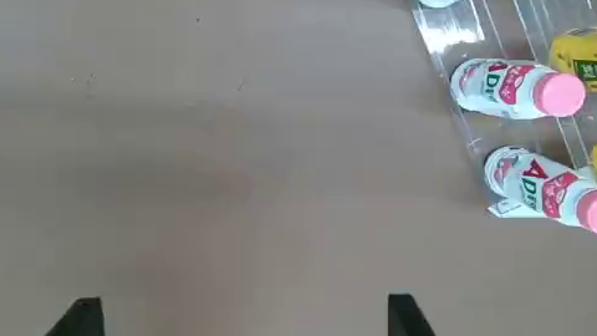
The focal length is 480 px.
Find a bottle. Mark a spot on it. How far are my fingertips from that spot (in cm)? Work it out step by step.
Where the fingertips would meet: at (250, 299), depth ≈ 15.6 cm
Bottle: at (519, 174), depth ≈ 55.0 cm
Forward = object depth - fingertip depth = 55.0 - 15.6 = 39.4 cm
Right of the fingertips ≈ 28.7 cm
Down from the fingertips ≈ -0.4 cm
Straight-line distance = √(forward² + right² + down²) = √(39.4² + 28.7² + (-0.4)²) = 48.7 cm
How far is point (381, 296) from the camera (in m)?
0.662
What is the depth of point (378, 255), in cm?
65.4
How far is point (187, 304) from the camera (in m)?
0.662
